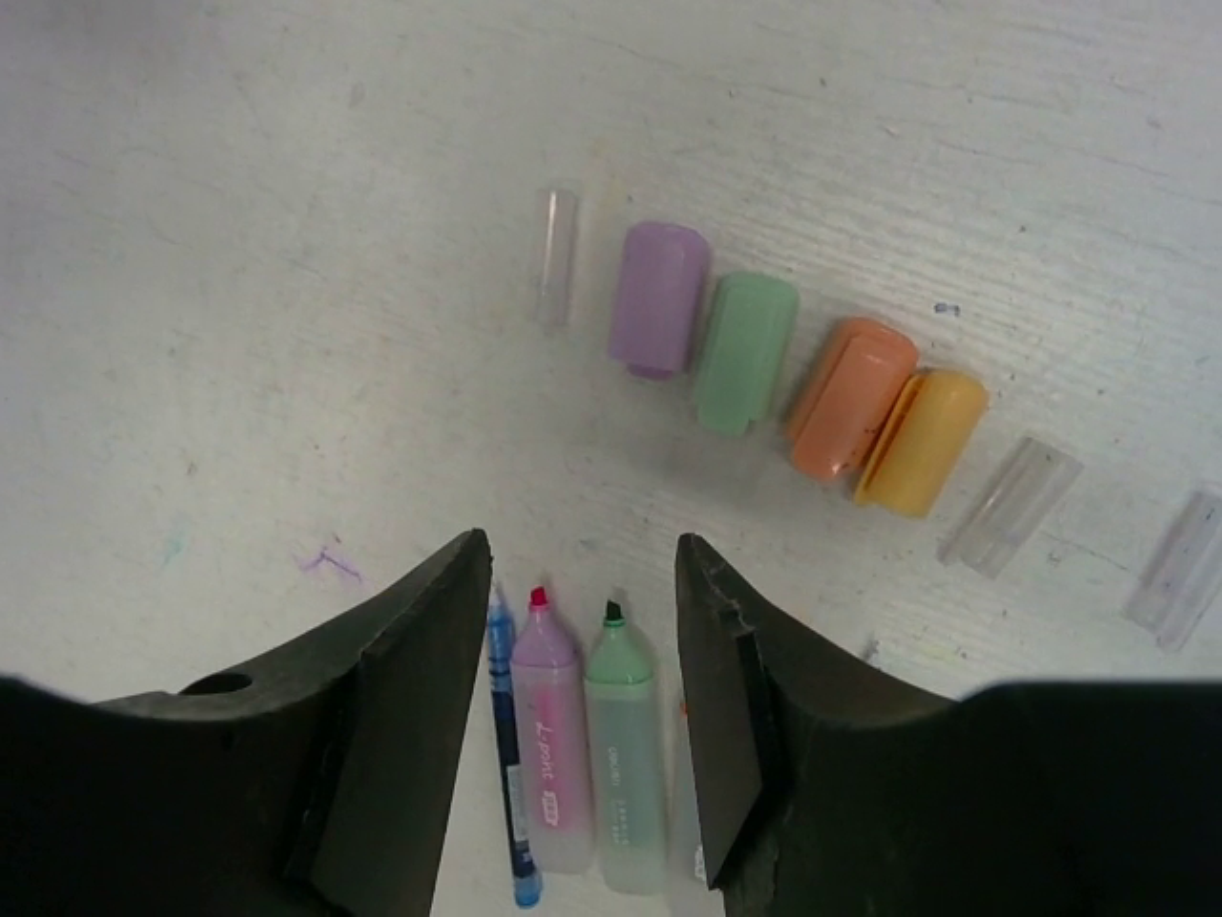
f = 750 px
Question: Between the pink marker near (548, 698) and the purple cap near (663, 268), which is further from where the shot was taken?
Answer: the pink marker

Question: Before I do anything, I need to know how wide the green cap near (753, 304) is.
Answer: 0.9 in

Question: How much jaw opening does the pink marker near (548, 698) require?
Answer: 0.9 in

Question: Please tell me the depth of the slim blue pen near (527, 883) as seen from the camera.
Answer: 10.7 in

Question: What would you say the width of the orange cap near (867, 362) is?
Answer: 0.9 in

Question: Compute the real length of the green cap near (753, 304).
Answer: 1.8 in

